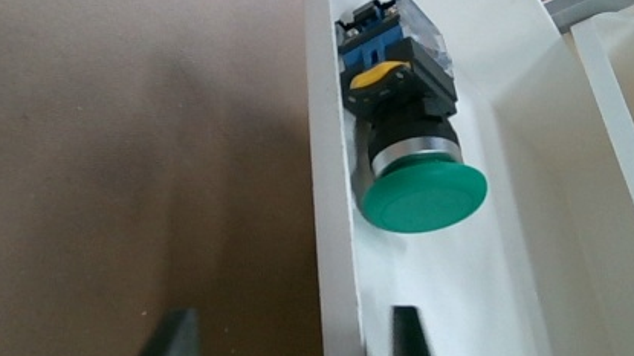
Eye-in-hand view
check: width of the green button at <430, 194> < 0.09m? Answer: Yes.
